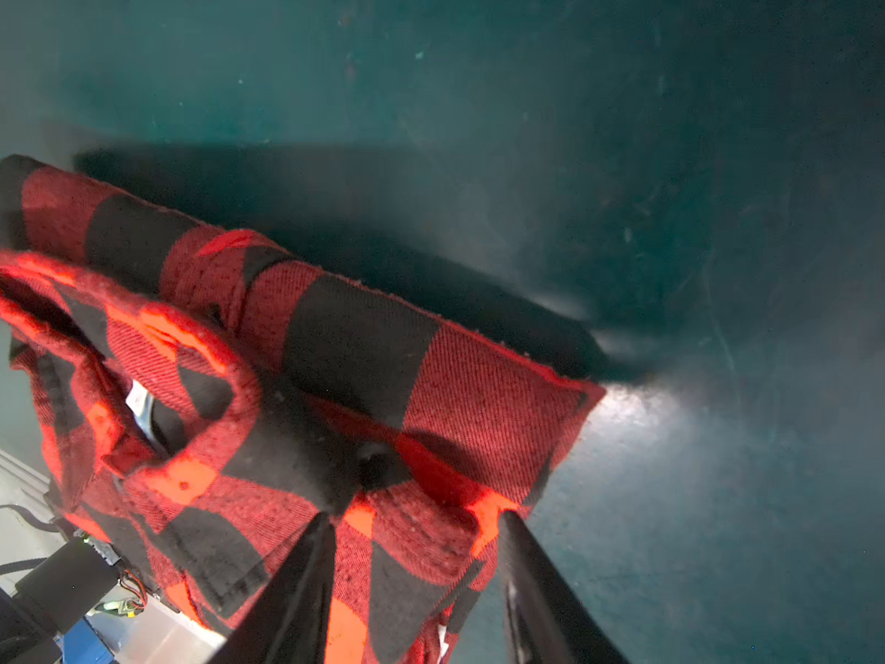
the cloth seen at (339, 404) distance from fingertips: 4cm.
